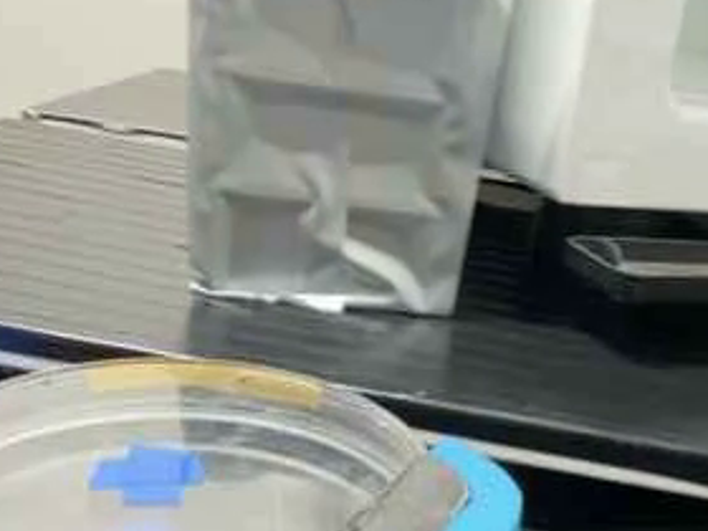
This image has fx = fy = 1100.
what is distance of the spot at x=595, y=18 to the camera 11.5 inches
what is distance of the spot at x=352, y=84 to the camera 12.0 inches
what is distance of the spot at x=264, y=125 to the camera 12.1 inches
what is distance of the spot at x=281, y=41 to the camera 12.0 inches
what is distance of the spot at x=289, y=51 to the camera 12.0 inches
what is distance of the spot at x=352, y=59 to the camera 12.0 inches
